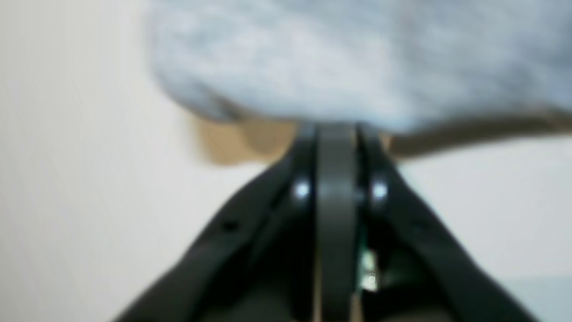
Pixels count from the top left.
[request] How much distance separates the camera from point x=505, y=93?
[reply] 122 millimetres.
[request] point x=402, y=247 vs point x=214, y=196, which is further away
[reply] Point x=214, y=196.
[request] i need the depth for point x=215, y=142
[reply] 181 millimetres.
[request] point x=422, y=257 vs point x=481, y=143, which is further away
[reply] Point x=481, y=143.
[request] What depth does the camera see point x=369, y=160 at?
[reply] 102 millimetres.
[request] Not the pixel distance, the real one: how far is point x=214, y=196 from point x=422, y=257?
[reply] 119 millimetres.
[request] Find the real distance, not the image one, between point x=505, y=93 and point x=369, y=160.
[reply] 48 millimetres.
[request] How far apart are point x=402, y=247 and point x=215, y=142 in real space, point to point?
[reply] 112 millimetres.
